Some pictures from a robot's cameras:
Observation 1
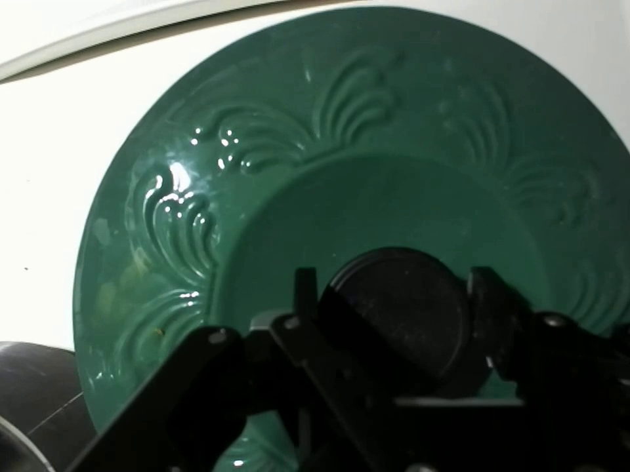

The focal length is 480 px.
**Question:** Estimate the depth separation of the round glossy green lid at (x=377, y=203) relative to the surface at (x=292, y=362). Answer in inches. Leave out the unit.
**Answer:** 2.8

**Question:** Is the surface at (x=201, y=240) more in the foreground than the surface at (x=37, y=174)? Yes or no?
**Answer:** Yes.

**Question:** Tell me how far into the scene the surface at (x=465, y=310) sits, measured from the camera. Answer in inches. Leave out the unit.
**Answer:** 6.3

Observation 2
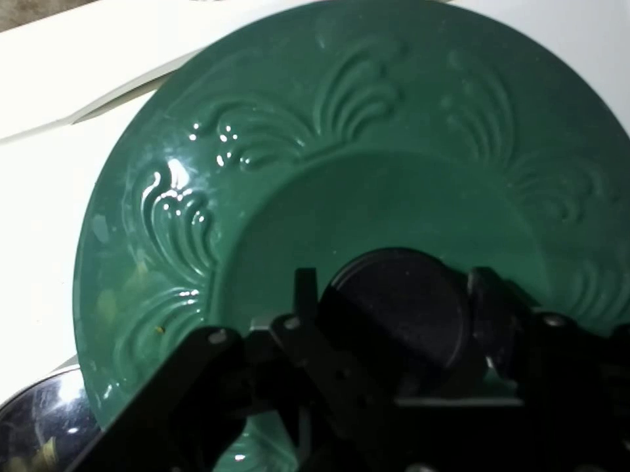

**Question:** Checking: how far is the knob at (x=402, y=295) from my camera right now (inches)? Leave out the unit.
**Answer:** 6.1

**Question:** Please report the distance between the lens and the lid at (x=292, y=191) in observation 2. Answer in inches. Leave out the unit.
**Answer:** 6.5

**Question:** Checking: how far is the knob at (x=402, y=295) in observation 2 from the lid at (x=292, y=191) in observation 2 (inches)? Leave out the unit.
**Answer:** 2.0

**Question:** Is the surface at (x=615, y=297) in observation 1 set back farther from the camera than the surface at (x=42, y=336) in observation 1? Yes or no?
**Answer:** No.

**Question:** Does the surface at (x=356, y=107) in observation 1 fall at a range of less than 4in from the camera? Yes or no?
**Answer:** No.

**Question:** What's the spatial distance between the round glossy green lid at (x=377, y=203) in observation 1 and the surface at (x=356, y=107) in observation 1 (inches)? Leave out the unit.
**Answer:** 1.4

